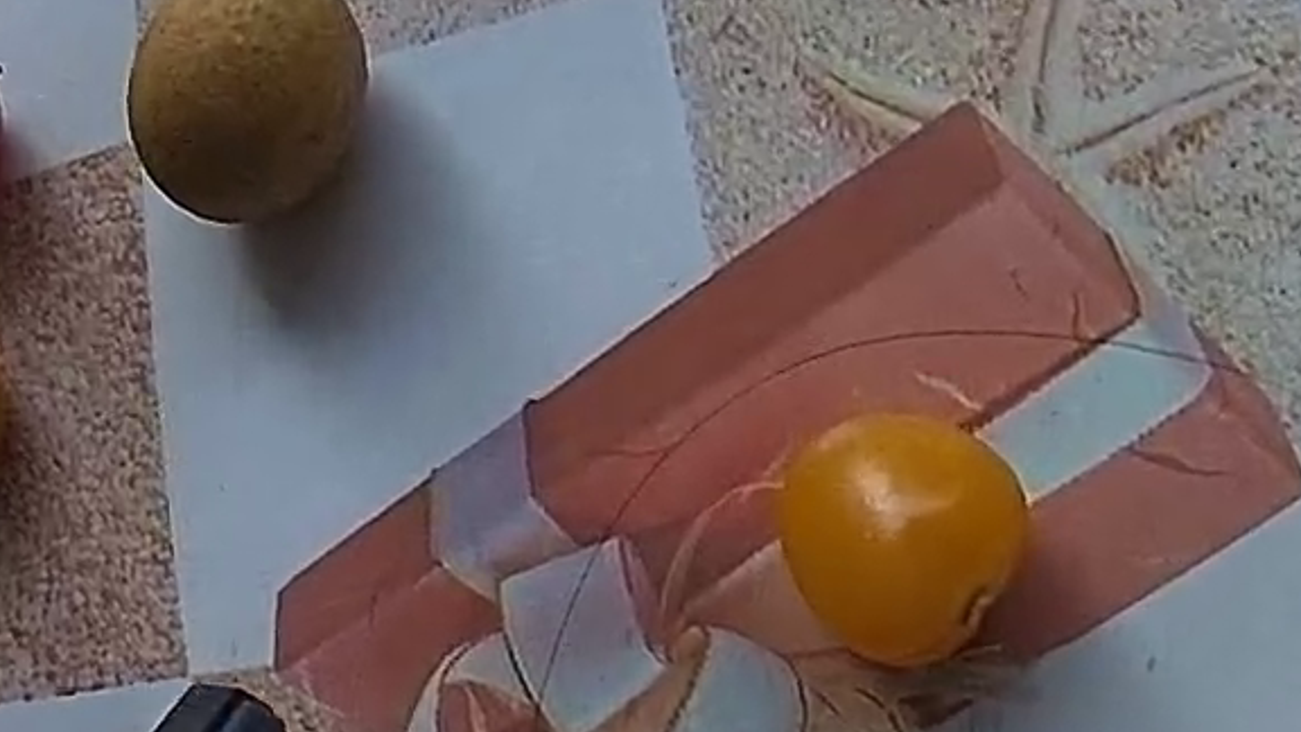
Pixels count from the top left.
**Is the yellow tomato at x=893, y=516 thinner than 2 in across?**
yes

**Would moving the yellow tomato at x=893, y=516 left or right bring it to the horizontal centre of the image?**
left

